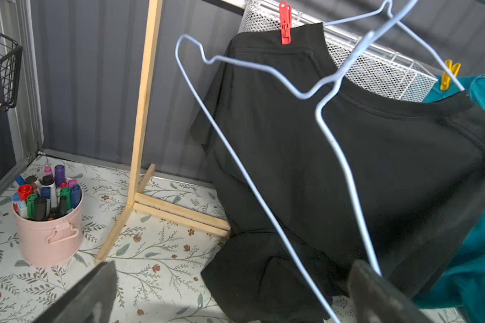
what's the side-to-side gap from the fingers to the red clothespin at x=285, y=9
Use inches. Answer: Right: 3.2 in.
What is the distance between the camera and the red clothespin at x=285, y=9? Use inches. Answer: 13.7 in.
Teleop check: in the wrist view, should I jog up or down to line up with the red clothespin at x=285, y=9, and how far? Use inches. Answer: Up: 3.4 in.
